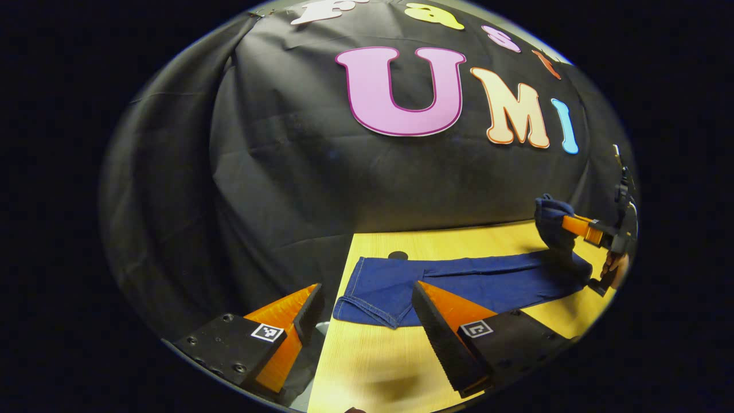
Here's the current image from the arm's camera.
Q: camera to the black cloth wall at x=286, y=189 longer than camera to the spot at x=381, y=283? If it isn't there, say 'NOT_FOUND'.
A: Yes.
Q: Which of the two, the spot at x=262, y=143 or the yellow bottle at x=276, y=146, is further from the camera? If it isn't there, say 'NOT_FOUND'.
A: NOT_FOUND
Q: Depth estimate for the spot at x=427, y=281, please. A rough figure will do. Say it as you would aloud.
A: Thirty-seven centimetres.
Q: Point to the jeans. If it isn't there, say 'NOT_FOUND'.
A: x=459, y=284
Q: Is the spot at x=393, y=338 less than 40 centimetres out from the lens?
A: Yes.
